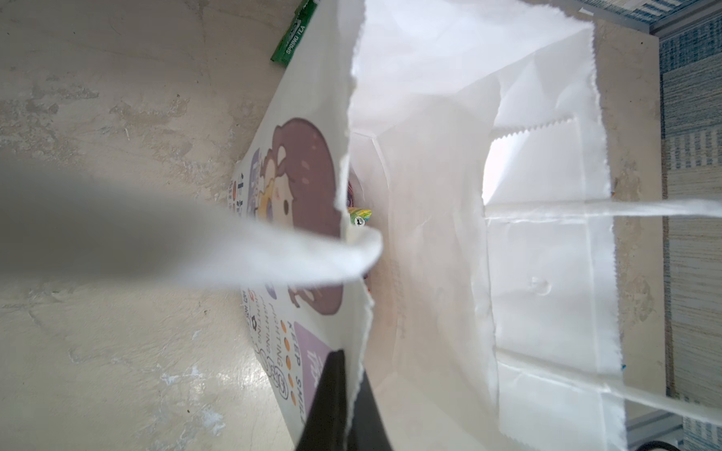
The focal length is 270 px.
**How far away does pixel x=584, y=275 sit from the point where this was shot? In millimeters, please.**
Close to 127 mm.

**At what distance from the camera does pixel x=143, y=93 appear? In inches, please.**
10.6 in, roughly.

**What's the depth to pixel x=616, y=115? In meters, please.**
Roughly 0.543 m.

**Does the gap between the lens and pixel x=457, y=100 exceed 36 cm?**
nope

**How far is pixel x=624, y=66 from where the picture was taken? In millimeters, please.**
It's roughly 551 mm from the lens.

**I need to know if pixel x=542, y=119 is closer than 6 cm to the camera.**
nope

